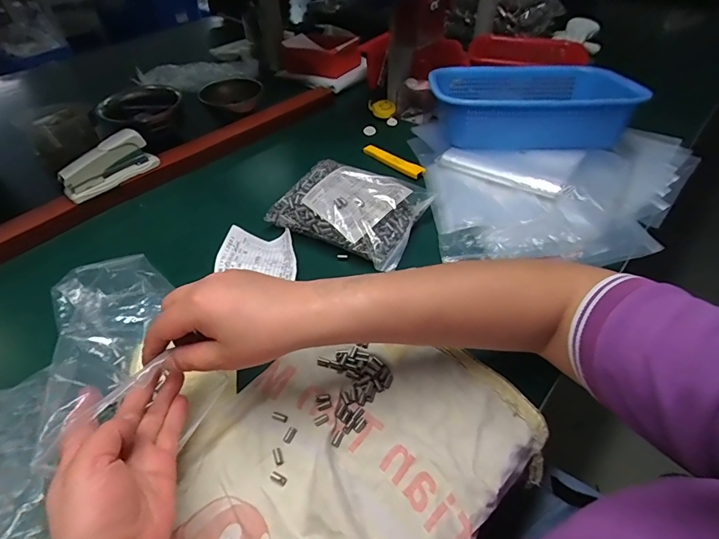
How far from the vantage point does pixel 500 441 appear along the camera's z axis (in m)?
0.332

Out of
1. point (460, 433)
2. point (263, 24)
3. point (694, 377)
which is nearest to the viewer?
point (694, 377)

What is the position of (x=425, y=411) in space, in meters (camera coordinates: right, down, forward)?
(0.058, 0.123, 0.354)

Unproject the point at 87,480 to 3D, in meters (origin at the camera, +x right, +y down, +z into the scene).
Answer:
(-0.152, 0.119, 0.228)

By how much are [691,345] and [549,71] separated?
20.81 inches

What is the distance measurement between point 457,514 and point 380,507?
0.057 meters

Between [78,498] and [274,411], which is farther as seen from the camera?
[274,411]

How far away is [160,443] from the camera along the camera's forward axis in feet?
0.966

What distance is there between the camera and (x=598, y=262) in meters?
0.457

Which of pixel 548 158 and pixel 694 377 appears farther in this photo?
pixel 548 158

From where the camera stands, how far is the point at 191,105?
68.9cm

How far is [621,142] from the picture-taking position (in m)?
0.580

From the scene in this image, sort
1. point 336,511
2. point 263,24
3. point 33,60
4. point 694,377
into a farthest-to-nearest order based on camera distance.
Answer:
point 33,60
point 263,24
point 336,511
point 694,377

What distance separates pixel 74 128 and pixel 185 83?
28.4 centimetres

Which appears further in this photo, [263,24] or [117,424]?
[263,24]

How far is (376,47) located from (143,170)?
17.25 inches

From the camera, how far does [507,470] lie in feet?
1.052

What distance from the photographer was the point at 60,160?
1.909 ft

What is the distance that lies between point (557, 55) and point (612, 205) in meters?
0.519

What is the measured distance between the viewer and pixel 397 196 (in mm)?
502

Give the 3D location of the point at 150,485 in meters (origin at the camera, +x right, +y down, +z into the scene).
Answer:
(-0.136, 0.141, 0.266)

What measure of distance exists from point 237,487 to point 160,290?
0.695ft

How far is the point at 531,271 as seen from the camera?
302mm
